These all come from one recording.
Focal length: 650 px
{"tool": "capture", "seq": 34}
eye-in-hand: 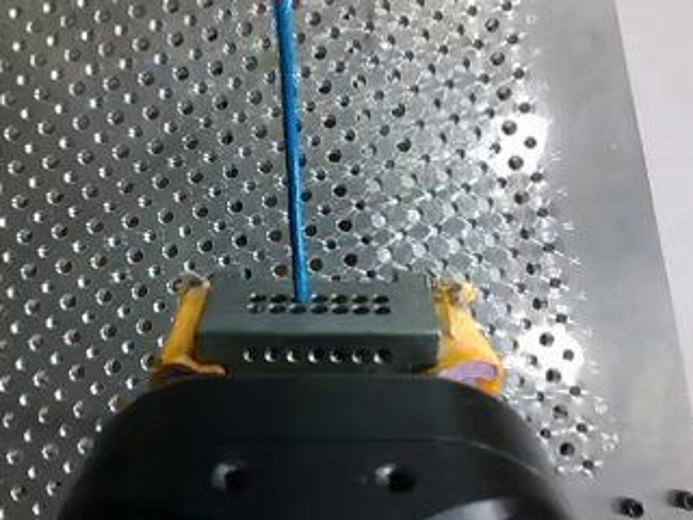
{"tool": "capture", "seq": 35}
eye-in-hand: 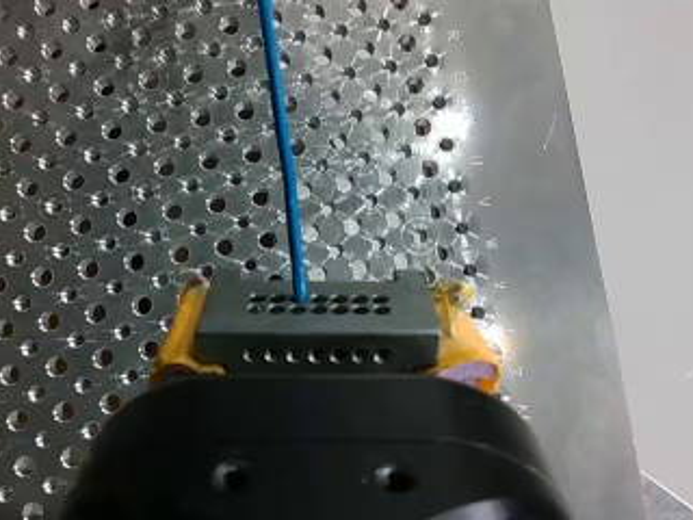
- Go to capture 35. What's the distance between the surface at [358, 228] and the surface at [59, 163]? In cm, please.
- 13.7 cm
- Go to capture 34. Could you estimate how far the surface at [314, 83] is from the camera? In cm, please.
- 37.2 cm
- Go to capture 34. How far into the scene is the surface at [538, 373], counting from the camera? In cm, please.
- 36.3 cm
